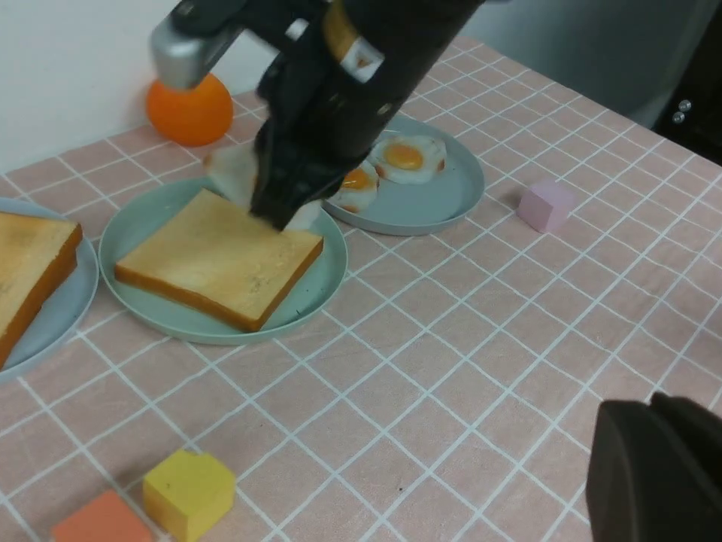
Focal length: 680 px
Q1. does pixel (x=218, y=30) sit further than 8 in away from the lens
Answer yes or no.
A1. Yes

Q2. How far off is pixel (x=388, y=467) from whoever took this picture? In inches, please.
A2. Approximately 18.5 in

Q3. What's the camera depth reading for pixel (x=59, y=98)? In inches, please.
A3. Approximately 24.7 in

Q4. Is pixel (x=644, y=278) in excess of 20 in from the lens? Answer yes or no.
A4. Yes

